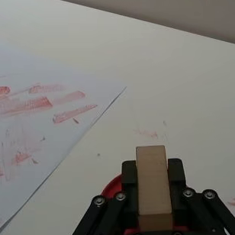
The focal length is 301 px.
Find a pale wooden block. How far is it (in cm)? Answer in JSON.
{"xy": [152, 190], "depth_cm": 15.0}
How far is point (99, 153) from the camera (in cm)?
24.3
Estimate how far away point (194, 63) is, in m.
0.350
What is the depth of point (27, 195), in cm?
21.0
